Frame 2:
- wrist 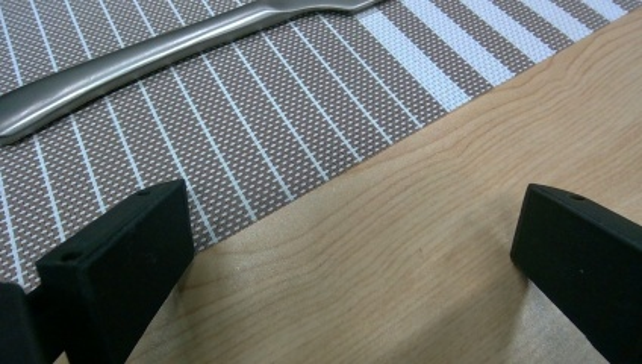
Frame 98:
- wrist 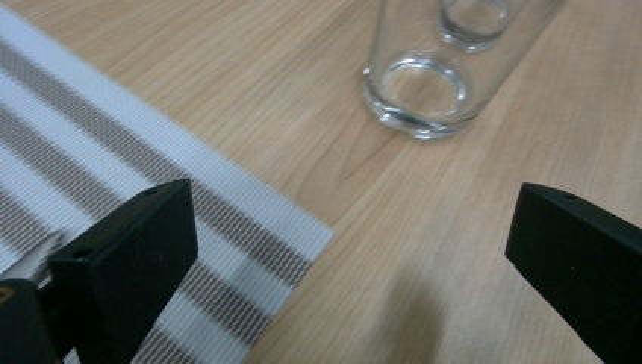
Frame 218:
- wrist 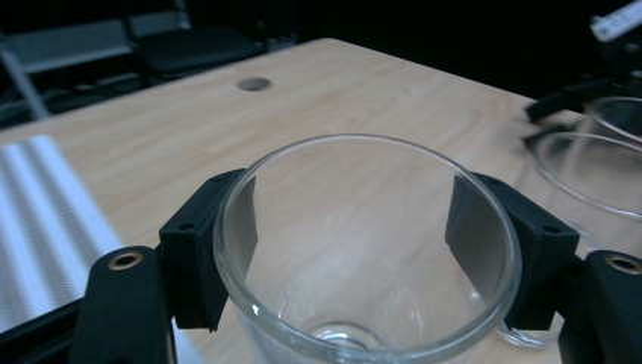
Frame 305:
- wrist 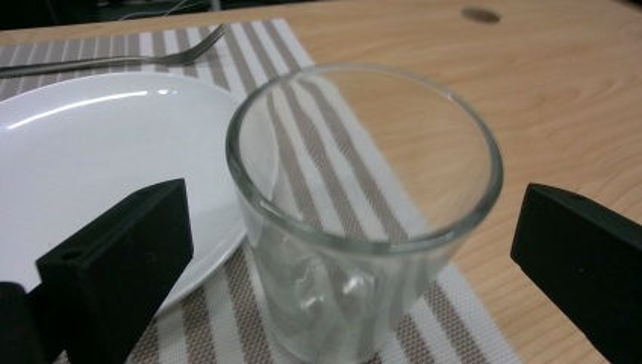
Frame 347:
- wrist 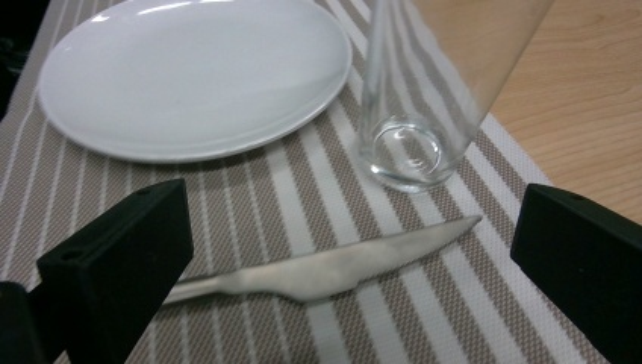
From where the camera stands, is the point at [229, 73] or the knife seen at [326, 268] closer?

knife seen at [326, 268]

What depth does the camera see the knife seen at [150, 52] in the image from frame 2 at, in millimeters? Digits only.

122

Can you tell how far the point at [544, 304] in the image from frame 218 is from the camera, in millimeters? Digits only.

73

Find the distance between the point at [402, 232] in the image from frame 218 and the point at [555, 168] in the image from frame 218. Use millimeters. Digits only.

106

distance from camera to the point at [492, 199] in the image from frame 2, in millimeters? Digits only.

103

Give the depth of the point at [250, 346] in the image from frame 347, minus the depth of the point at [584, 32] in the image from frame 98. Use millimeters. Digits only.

-68

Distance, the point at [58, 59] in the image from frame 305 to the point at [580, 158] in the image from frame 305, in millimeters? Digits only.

445

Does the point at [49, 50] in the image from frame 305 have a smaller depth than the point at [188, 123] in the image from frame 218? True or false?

true

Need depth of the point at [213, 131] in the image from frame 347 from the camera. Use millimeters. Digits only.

201

